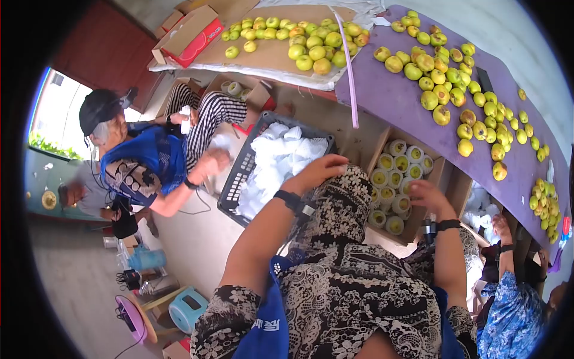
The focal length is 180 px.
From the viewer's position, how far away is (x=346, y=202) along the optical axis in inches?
17.22

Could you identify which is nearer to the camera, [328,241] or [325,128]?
[328,241]

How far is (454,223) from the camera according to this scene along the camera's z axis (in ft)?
1.154

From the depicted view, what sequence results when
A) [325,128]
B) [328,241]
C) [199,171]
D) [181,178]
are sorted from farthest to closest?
[325,128], [181,178], [199,171], [328,241]

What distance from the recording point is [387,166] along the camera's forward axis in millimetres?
721

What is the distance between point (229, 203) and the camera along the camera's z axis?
31.31 inches

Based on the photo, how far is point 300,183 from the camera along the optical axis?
424 mm

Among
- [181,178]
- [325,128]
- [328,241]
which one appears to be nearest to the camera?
[328,241]

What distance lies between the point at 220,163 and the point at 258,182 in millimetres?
273

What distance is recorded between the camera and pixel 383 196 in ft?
2.396

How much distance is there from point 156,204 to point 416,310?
0.816m

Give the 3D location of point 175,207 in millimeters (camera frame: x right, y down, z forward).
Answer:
(-501, 86, 585)

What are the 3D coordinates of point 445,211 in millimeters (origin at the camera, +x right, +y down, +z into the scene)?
(375, 69, 379)

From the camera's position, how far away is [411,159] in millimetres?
701

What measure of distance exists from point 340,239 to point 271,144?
51.7 centimetres

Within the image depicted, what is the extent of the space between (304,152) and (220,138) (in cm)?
33.5

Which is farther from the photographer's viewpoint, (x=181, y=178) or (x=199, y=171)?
(x=181, y=178)

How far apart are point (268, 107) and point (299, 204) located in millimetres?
758

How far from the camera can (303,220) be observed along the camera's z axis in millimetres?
449

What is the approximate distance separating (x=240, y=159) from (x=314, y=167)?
42.8 cm

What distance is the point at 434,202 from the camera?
16.35 inches

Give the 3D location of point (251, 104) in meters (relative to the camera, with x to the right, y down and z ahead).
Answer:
(-0.285, -0.432, 0.889)

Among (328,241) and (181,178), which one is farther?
(181,178)
